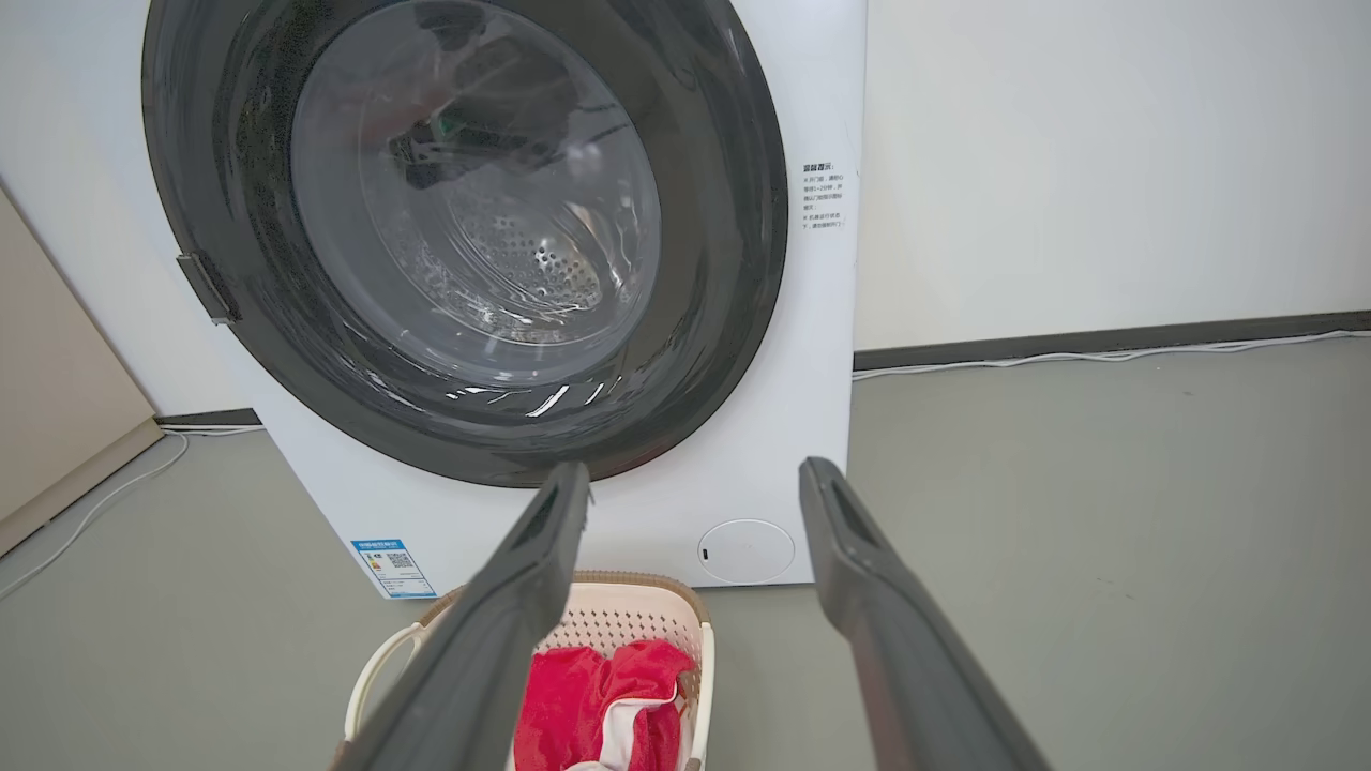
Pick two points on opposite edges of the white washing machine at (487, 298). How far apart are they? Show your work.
Real size: about 56.7 cm
Endpoints: (197, 298), (853, 298)
Apparent size = 853 - 197 = 656 px
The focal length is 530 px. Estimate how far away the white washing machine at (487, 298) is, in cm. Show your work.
Depth = focal length * real size / apparent size = 530 * 56.7 / 656 = 45.8 cm
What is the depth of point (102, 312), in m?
1.169
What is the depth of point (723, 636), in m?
0.636
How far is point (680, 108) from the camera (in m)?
0.371
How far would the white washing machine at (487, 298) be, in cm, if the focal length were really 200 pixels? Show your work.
Depth = focal length * real size / apparent size = 200 * 56.7 / 656 = 17.3 cm
